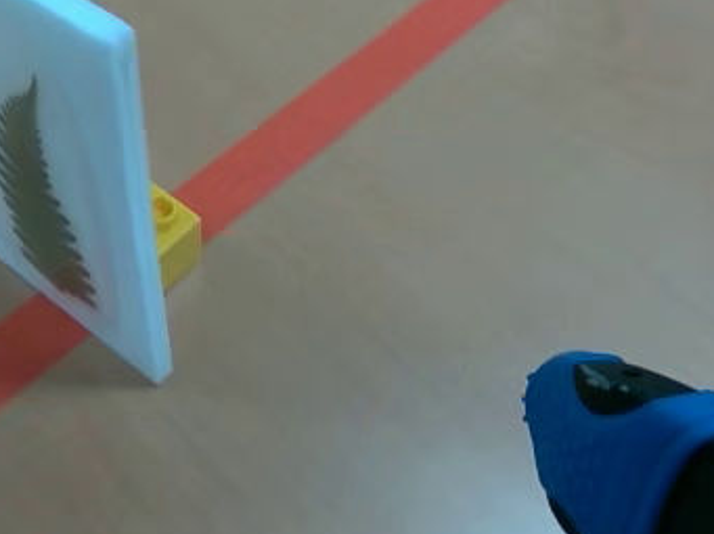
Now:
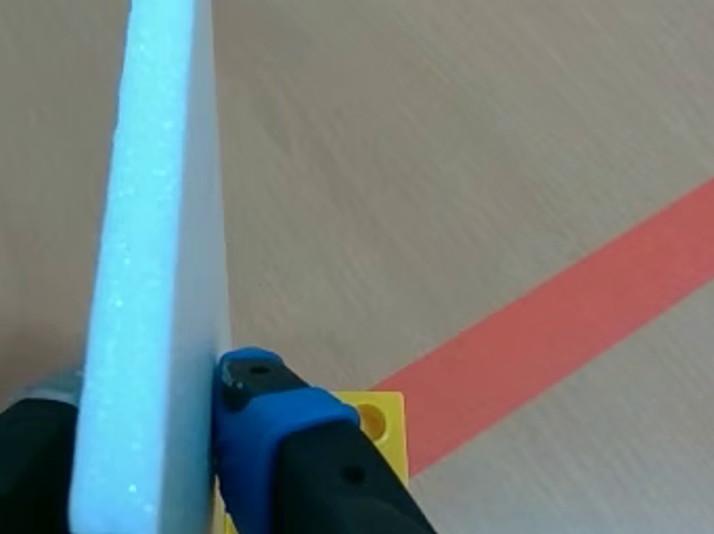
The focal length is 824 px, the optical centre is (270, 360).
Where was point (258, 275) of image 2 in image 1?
hidden
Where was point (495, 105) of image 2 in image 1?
[209, 16]
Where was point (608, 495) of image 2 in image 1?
[313, 253]
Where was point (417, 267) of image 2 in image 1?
[163, 133]
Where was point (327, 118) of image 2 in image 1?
hidden
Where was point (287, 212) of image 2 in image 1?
hidden
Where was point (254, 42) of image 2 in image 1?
out of view
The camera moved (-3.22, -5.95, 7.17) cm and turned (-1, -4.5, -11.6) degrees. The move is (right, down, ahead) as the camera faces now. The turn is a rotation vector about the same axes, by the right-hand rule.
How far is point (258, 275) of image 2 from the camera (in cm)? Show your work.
Match in image 1: hidden, so can't triangulate
Depth by eye ≈ 18.9 cm
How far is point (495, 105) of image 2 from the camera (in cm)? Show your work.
Match in image 1: (209, 16)
Lens distortion: small
Without the rotation = (209, 16) rotated by (1, 4.5, 11.6) degrees = (346, 0)
Shift in x = 346 − 495 = -149 px
Pixels from centre = 346 − 270 = 76 px
Depth = (focal length × move right − pixels from centre × move ahead) / shift = (824 × (-3.22) − 76 × 7.17) / (-149) = (-2653.28 − 544.92) / (-149) = -3198.2 / (-149) = 21.5 cm
